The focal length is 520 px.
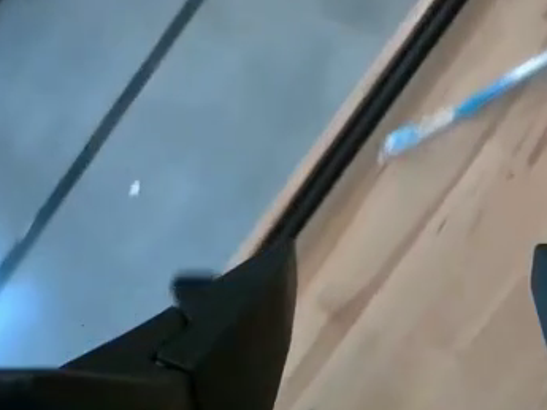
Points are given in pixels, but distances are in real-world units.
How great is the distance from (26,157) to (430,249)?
2.206 metres

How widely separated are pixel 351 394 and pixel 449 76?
299mm

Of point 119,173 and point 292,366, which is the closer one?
point 292,366

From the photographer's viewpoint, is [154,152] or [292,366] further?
[154,152]

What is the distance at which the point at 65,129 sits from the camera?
223.1cm

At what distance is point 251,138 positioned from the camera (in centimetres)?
174.2

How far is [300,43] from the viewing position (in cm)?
171.7

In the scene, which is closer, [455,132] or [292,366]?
[455,132]

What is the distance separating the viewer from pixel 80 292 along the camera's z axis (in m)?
1.989

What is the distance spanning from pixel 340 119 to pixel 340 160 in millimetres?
41

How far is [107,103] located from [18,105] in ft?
1.705

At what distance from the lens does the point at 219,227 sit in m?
1.731

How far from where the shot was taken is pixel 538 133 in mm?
400

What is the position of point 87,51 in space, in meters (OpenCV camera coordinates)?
(-0.756, -0.643, 2.273)

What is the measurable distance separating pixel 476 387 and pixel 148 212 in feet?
5.341

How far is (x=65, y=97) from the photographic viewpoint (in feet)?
7.462

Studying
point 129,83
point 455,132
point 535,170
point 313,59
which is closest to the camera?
point 535,170

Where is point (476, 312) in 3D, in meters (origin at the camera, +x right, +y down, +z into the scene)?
(0.166, 0.089, 0.402)

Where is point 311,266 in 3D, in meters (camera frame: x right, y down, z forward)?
(0.038, 0.058, 0.489)

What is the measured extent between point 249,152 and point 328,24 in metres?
0.500

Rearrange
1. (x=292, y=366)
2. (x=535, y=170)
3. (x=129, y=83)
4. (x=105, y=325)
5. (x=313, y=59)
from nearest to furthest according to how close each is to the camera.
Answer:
(x=535, y=170), (x=292, y=366), (x=313, y=59), (x=105, y=325), (x=129, y=83)

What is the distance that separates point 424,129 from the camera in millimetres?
450

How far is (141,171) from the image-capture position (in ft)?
6.456
